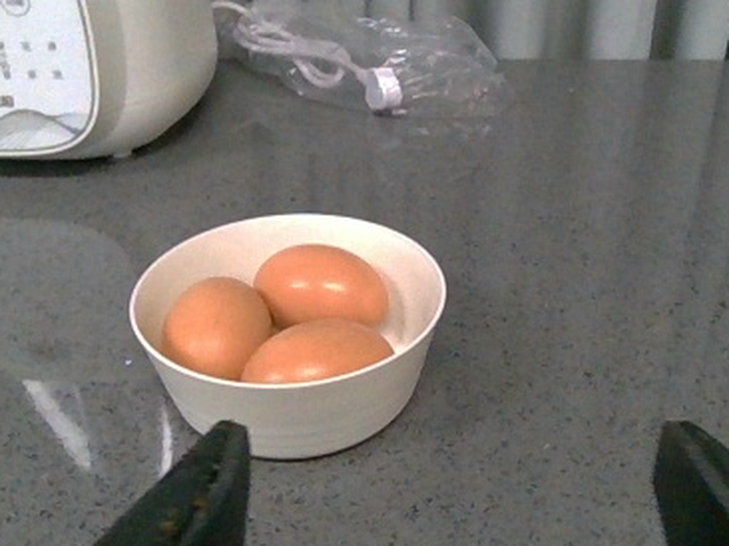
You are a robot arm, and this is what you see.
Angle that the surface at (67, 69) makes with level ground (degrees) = 88
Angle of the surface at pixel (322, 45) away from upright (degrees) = 48
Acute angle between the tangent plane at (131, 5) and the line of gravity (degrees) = 2
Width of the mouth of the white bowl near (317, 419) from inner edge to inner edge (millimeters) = 109
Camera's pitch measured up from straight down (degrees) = 59
